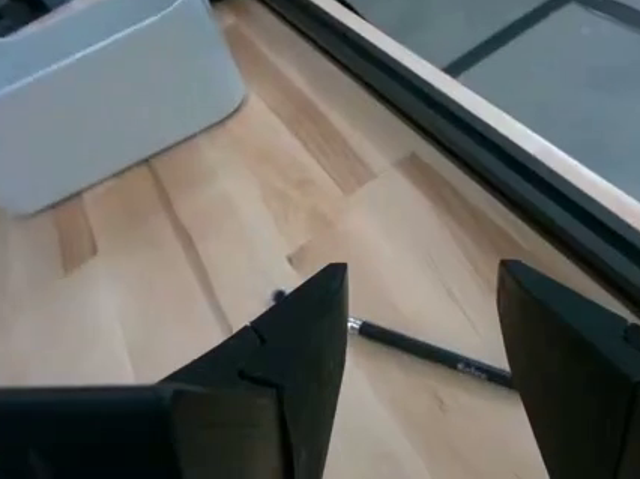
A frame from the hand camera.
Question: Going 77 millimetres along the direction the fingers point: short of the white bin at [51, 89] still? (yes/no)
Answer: yes

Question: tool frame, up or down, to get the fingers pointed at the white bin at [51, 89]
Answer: up

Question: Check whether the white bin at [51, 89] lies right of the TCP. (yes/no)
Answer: no

